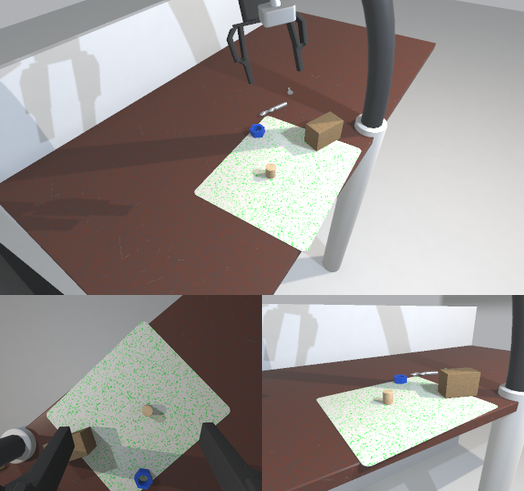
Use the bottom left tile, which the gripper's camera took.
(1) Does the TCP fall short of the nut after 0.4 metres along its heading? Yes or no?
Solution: no
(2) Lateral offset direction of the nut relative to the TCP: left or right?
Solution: right
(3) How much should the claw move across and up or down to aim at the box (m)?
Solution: left: 0.110 metres, then down: 0.178 metres
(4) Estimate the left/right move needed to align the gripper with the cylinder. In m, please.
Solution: right: 0.034 metres
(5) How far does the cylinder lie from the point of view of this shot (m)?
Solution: 0.374 metres
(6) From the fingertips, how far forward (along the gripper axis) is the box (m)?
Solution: 0.173 metres
